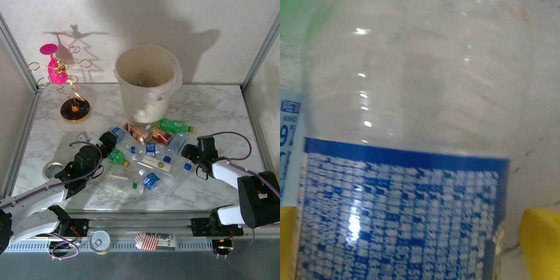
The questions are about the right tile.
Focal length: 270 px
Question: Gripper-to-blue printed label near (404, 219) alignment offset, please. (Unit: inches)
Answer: Left: 0.1 in, up: 1.0 in.

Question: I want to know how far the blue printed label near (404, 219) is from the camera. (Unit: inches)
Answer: 2.4 in.

